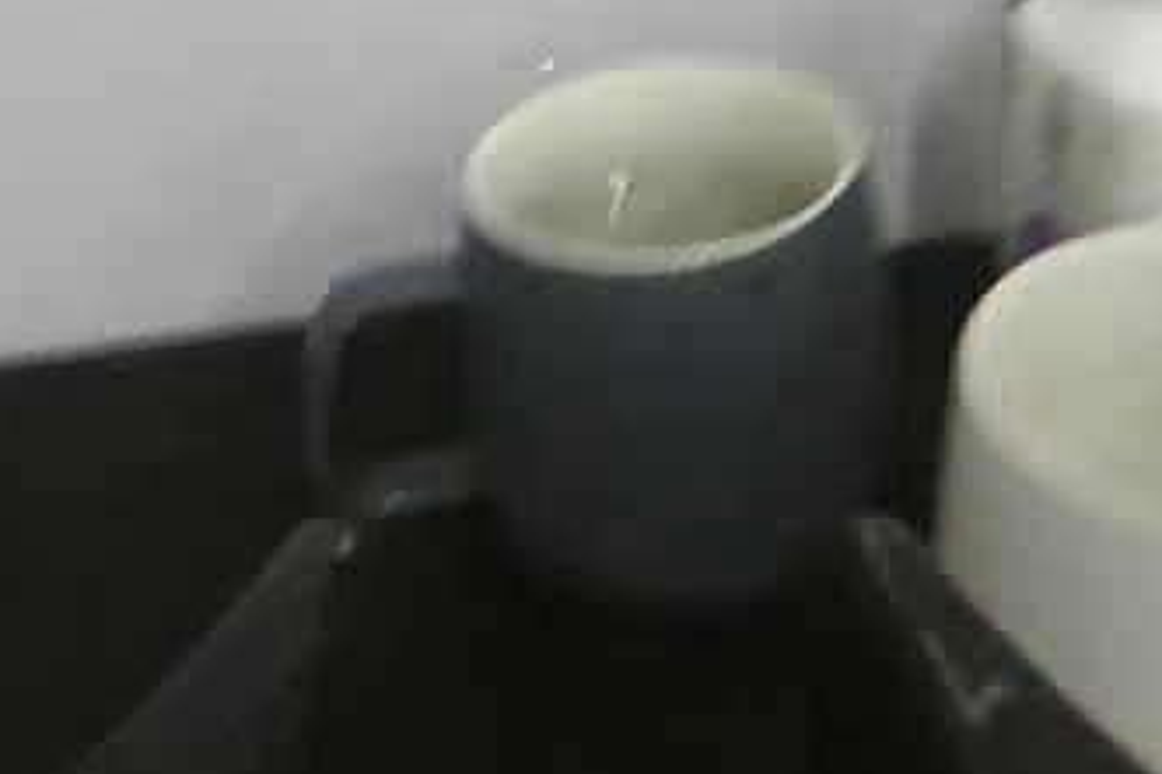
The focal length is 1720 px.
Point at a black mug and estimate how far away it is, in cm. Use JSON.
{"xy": [666, 274], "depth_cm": 29.4}
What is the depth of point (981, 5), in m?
0.418
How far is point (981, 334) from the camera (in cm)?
26.6
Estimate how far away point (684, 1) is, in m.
0.413
